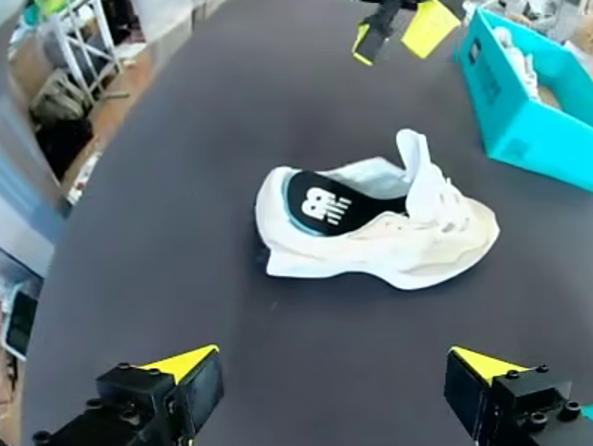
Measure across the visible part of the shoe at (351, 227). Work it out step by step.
True size ≈ 21.5 cm
Endpoints: (270, 252), (461, 194)
Apparent size = √((461 − 270)² + (252 − 194)²) = 200 px
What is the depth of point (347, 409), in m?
0.294
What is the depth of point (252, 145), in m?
0.433
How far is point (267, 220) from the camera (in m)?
0.283
